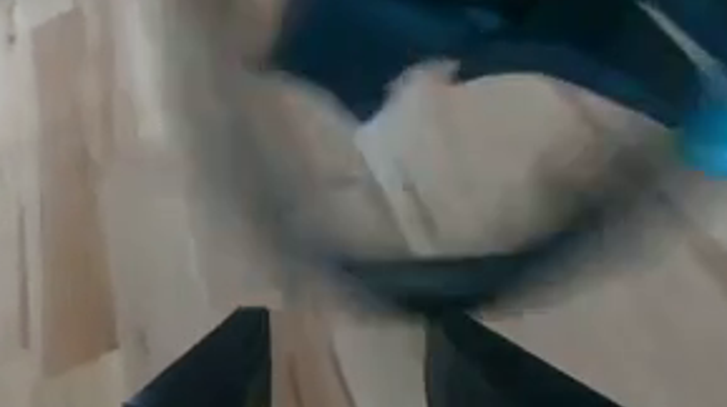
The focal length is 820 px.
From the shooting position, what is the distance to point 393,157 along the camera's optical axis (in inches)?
14.58

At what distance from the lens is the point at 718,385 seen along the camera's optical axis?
0.887 ft

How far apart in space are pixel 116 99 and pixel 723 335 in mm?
332

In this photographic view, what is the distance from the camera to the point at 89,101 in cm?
46.3

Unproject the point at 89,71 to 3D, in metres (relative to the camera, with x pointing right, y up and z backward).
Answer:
(-0.167, 0.080, -0.482)

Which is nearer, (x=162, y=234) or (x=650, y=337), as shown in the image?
(x=650, y=337)

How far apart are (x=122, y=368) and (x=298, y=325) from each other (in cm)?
8.0

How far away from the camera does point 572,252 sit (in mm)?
315

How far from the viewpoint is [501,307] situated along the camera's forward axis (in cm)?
30.8

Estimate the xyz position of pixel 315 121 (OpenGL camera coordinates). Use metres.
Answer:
(-0.024, 0.040, -0.400)

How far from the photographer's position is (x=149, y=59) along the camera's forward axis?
47.1 centimetres

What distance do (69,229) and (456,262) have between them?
20.0 centimetres

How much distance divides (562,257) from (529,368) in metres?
0.233

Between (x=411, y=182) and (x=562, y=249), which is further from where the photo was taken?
(x=411, y=182)

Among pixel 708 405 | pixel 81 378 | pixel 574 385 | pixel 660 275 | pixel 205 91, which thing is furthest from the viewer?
pixel 205 91

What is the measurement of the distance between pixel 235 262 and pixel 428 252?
0.284 ft

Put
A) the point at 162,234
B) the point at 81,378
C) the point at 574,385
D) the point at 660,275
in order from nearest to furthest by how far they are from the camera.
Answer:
the point at 574,385, the point at 660,275, the point at 81,378, the point at 162,234

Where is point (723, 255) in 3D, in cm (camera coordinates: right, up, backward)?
(12.5, -1.8, -29.8)

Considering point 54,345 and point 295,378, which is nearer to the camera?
point 295,378

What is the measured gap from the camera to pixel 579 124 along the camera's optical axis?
35.2 cm

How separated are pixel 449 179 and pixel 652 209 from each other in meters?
0.082

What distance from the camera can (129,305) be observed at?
1.175 feet

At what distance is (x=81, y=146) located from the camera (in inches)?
17.28
